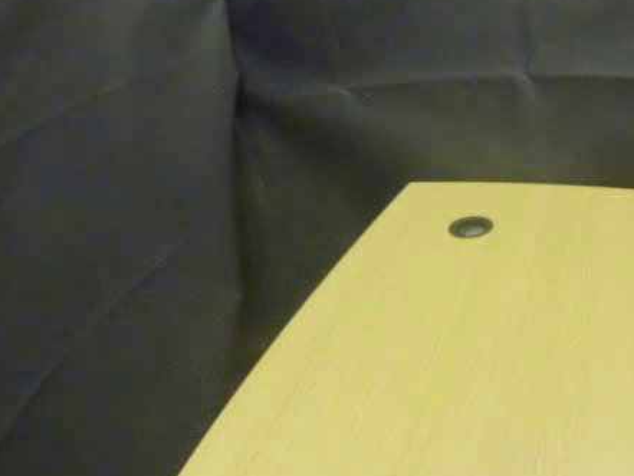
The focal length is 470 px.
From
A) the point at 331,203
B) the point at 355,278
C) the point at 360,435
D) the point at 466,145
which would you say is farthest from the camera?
the point at 331,203

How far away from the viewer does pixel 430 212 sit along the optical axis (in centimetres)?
64.1

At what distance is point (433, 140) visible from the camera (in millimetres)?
787

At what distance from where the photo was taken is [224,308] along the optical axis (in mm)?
1026

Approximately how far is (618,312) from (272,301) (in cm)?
88.1

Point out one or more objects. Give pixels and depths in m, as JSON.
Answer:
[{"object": "desk", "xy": [593, 357], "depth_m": 0.309}]

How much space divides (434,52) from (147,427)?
97.3 centimetres

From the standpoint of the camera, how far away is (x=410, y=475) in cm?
27.6

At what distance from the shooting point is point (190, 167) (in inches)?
36.38

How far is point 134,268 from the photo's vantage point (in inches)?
33.68

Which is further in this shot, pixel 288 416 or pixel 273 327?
pixel 273 327

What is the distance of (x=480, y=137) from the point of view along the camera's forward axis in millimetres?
734

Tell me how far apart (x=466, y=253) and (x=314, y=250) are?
589mm

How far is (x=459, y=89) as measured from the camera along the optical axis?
2.354 feet

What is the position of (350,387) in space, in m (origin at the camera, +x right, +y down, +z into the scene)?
(0.024, 0.145, 0.378)

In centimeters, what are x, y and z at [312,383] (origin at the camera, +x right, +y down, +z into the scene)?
(-0.9, 14.6, 39.8)

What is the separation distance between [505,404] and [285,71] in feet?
2.658

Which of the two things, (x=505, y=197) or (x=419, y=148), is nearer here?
(x=505, y=197)
